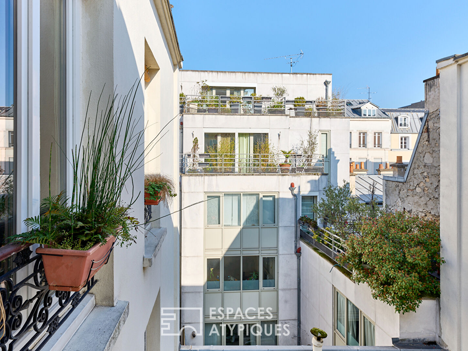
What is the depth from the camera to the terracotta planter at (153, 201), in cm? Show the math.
Opposite edges: (144, 196), (161, 196)
True size across the line of sight ≈ 17.8 cm
Apparent size = 161 − 144 = 17 px
Focal length ≈ 310 px
Depth = focal length × true size ÷ apparent size = 310 × 17.8 ÷ 17 = 324.6 cm
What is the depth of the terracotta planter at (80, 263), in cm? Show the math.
Opposite edges: (35, 250), (116, 238)
True size across the line of sight ≈ 32.3 cm
Apparent size = √((116 − 35)² + (250 − 238)²) = 82 px
Depth = focal length × true size ÷ apparent size = 310 × 32.3 ÷ 82 = 122.1 cm
